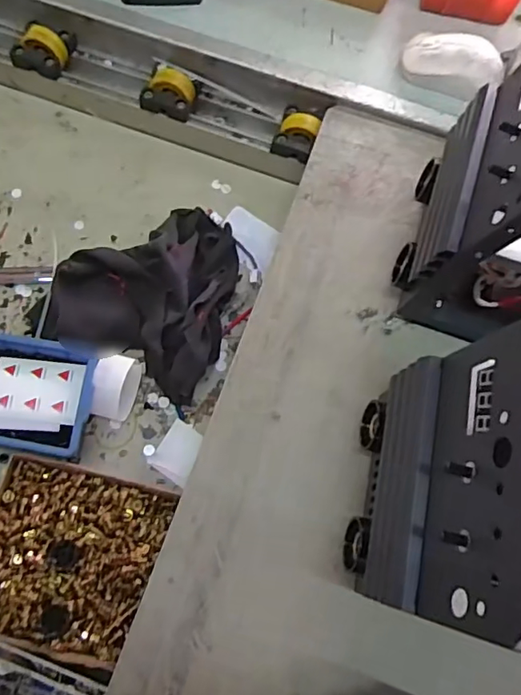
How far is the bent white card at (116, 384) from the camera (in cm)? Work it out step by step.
Endpoints: (123, 355), (105, 418)
Actual size ~ 6.1 cm
Apparent size = sqrt((123 - 105)**2 + (418 - 355)**2) = 66 px
Focal length ~ 550 px
Distance from the camera = focal length * actual size / apparent size = 550 * 6.1 / 66 = 50.8 cm
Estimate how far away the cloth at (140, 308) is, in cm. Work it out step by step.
Endpoints: (226, 224), (149, 376)
Actual size ~ 16.6 cm
Apparent size = sqrt((226 - 149)**2 + (376 - 224)**2) = 170 px
Distance from the camera = focal length * actual size / apparent size = 550 * 16.6 / 170 = 53.7 cm
